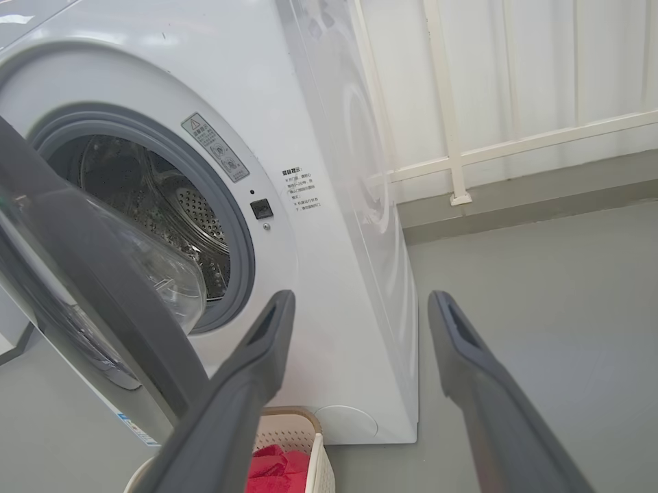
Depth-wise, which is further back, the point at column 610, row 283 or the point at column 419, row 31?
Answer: the point at column 419, row 31
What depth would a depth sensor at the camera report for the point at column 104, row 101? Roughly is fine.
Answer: 353 mm
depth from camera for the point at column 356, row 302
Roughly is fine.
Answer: 387 mm
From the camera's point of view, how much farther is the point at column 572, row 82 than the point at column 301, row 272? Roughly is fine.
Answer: 498 mm
